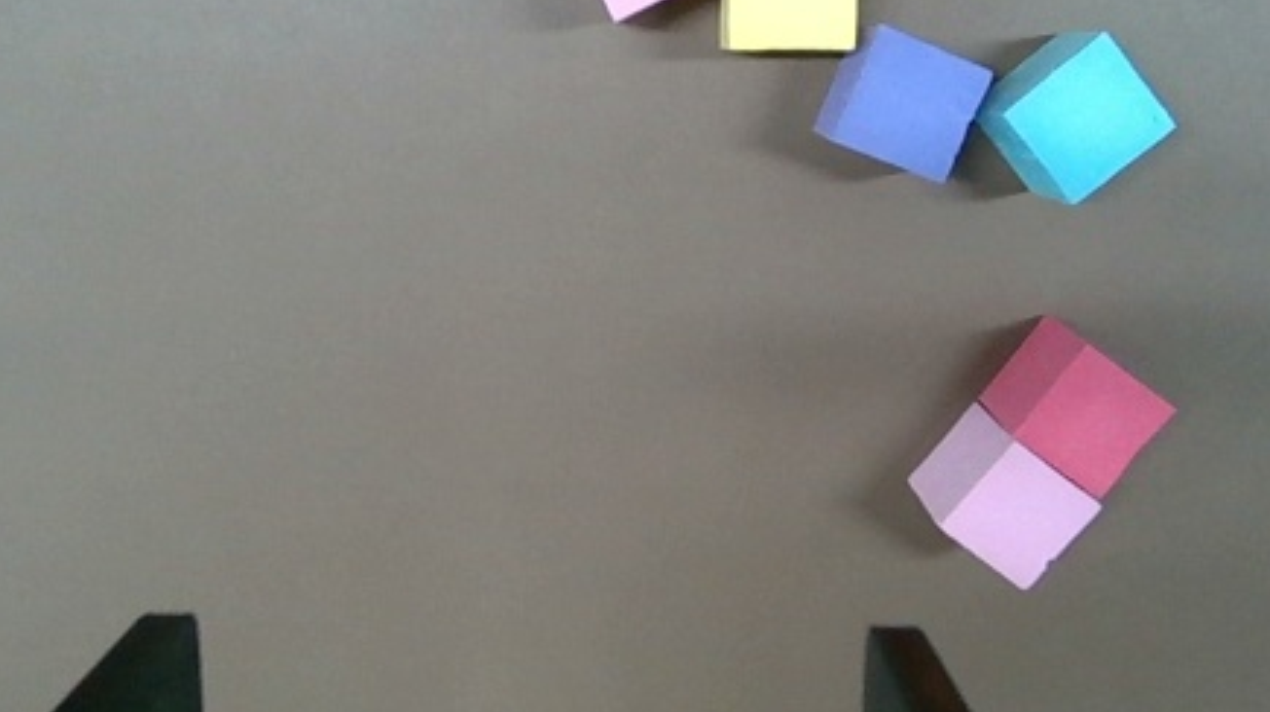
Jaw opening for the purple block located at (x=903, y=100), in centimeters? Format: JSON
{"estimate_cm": 6.7}

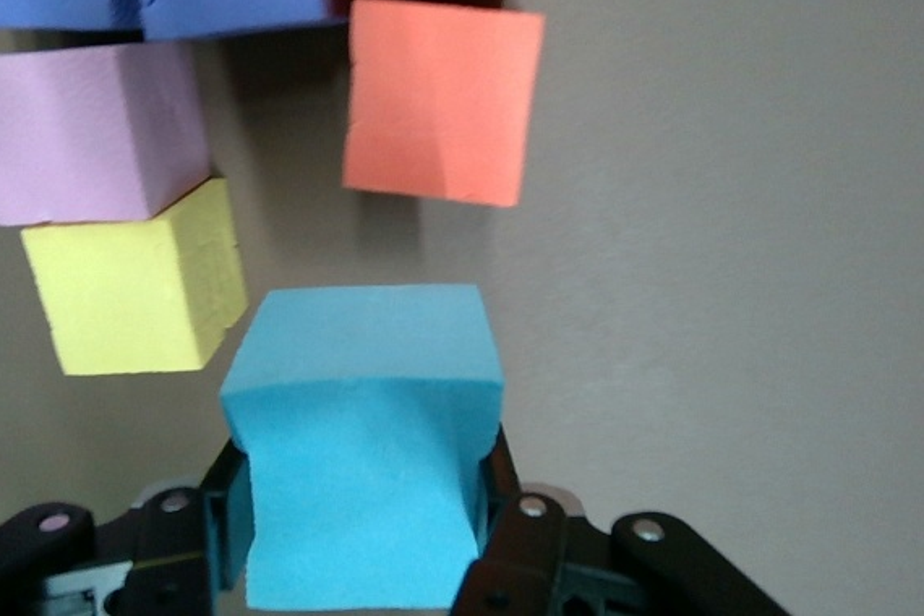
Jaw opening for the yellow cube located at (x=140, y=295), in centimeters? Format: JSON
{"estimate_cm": 7.8}

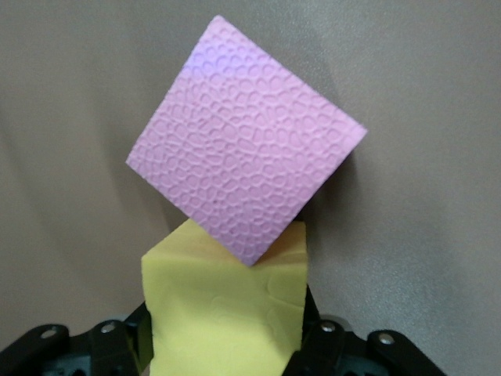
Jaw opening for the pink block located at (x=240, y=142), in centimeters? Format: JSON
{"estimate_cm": 5.8}

